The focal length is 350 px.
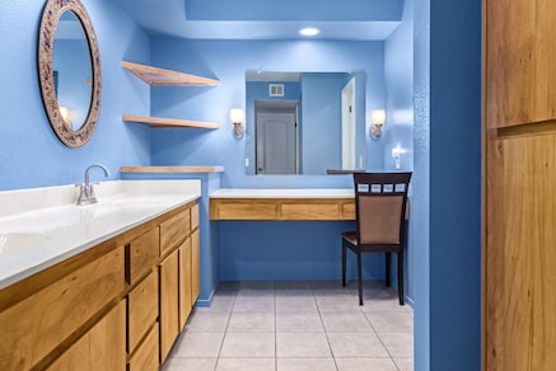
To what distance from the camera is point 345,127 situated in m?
3.42

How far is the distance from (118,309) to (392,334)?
179cm

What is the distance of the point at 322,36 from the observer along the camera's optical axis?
3256mm

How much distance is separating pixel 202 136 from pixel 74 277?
2.51 m

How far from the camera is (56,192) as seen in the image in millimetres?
1775

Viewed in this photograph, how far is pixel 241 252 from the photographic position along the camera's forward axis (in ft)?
11.1

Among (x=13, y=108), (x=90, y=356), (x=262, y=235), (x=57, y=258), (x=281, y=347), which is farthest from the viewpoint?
(x=262, y=235)

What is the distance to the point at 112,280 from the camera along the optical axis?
46.7 inches

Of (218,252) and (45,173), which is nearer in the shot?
(45,173)

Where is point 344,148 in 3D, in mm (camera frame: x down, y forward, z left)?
(-374, 3436, -644)

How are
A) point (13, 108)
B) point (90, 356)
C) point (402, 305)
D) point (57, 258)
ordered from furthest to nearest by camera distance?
point (402, 305) > point (13, 108) > point (90, 356) > point (57, 258)

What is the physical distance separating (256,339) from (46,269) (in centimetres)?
168

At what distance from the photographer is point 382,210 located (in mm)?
2756

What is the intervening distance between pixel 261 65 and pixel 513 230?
290cm

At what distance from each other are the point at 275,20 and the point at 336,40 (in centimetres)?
74

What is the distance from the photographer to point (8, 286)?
27.7 inches

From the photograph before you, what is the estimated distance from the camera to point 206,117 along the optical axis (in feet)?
10.9

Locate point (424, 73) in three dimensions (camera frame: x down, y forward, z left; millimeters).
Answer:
(-326, 1003, -420)

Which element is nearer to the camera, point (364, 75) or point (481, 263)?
point (481, 263)

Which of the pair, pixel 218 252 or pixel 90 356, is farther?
pixel 218 252

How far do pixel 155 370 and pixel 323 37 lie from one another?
2.97 meters

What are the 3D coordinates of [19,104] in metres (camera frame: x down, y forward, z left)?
(-0.36, 1.54, 1.15)

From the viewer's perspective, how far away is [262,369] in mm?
1938
